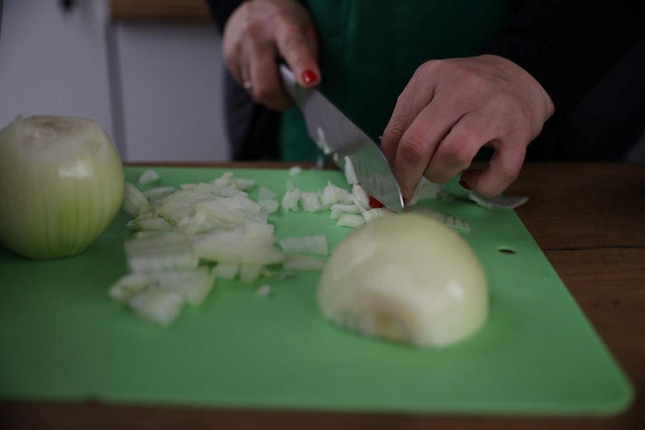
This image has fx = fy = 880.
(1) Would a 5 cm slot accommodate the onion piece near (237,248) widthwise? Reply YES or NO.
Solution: YES
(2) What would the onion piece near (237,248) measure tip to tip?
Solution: about 5.2 cm
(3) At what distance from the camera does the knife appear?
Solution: about 61.9 cm
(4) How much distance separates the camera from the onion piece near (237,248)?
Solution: about 50.6 cm
